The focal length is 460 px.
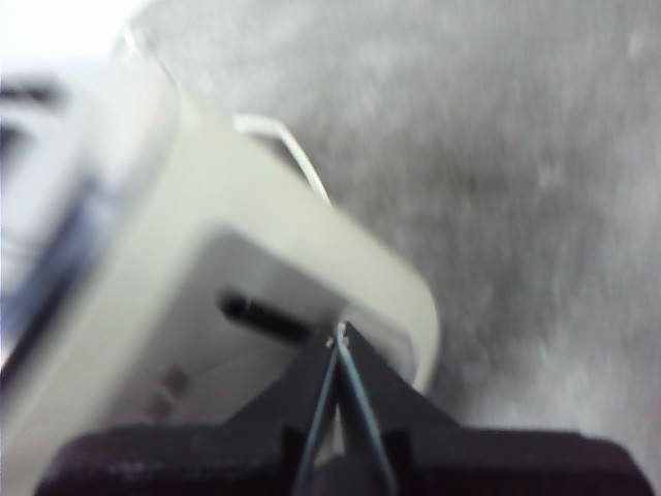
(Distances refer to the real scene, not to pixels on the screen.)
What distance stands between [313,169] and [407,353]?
19.4 centimetres

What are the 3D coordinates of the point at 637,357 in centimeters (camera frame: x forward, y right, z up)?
(18.0, 11.5, -4.3)

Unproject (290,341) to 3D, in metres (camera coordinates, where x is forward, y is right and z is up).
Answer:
(0.136, -0.014, -0.028)

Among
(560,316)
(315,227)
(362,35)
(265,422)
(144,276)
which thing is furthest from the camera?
(362,35)

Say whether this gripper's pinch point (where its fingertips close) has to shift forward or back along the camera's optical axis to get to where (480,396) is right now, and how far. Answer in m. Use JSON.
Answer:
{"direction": "forward", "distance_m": 0.083}

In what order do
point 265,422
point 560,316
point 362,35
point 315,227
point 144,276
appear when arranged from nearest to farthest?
1. point 265,422
2. point 144,276
3. point 315,227
4. point 560,316
5. point 362,35

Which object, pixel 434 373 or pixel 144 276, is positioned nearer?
pixel 144 276

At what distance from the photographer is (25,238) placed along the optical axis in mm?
96

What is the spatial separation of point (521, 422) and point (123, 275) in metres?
0.17

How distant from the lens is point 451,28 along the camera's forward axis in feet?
1.06

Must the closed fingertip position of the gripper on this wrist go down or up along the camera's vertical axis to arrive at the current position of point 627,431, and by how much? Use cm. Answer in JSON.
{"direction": "down", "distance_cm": 3.9}

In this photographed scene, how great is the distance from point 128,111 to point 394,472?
0.09 metres

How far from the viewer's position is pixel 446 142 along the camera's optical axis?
281 mm

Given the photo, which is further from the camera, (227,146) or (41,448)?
(227,146)

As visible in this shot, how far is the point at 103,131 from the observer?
0.10 m

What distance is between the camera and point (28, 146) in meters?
0.12

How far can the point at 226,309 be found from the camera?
0.12m

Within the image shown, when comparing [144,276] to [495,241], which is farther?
[495,241]

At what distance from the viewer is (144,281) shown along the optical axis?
4.03 inches

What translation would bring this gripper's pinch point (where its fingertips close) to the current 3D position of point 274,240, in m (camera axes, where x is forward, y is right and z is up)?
(0.005, -0.019, 0.031)

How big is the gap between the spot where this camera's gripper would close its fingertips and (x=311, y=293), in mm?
24

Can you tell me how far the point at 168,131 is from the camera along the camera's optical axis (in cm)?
10.8

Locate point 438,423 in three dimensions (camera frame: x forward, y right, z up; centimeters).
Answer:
(8.0, 1.7, -3.0)

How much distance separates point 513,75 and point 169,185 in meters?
0.24

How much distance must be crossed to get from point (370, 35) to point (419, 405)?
35.4 centimetres

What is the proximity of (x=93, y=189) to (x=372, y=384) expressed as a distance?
0.07m

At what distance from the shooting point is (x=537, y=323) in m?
0.21
